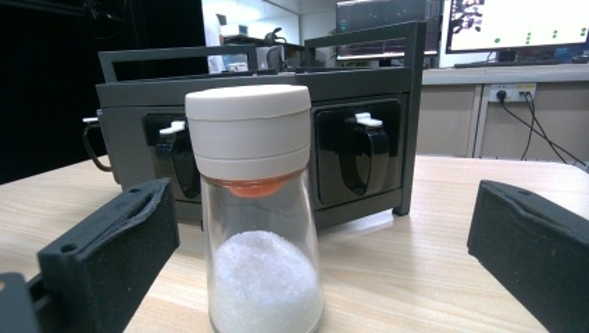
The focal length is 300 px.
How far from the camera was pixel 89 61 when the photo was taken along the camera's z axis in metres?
1.443

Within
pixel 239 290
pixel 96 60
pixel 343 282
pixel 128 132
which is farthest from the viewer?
pixel 96 60

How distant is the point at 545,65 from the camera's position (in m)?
1.487

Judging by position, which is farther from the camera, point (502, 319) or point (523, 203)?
point (502, 319)

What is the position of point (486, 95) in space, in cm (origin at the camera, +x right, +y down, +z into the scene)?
(93.1, -34.5, 144.9)

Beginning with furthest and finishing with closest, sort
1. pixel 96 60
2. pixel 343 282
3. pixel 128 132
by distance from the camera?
pixel 96 60, pixel 128 132, pixel 343 282

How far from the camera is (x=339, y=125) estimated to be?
230mm

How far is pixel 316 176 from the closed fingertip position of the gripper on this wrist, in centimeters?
12.4

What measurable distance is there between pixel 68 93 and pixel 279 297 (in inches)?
64.41

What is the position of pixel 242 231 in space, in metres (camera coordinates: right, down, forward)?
(-0.023, 0.029, 0.134)

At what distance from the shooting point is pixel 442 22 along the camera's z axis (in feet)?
6.059

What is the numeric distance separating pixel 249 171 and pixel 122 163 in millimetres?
254

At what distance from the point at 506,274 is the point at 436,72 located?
1.739m

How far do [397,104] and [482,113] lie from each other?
149.2 cm

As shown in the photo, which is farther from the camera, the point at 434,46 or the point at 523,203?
the point at 434,46

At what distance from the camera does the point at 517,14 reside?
1.624 meters

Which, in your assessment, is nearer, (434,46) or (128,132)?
(128,132)

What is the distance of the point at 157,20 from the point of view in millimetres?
1422

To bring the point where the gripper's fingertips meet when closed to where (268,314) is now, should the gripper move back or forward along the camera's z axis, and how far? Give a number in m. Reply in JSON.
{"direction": "forward", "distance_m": 0.034}

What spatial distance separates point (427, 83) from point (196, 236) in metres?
1.563

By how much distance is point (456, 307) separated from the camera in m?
0.183

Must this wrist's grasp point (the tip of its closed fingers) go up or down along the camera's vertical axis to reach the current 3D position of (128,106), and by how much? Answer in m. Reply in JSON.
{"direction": "up", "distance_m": 0.066}

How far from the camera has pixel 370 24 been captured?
6.448 ft

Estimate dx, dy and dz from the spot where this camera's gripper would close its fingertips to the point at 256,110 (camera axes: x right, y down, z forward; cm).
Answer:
(-2.4, -2.8, 0.5)

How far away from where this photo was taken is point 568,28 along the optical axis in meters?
1.529

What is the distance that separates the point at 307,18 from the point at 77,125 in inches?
123.42

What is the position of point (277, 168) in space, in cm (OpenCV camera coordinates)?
(-0.7, 0.1, 12.7)
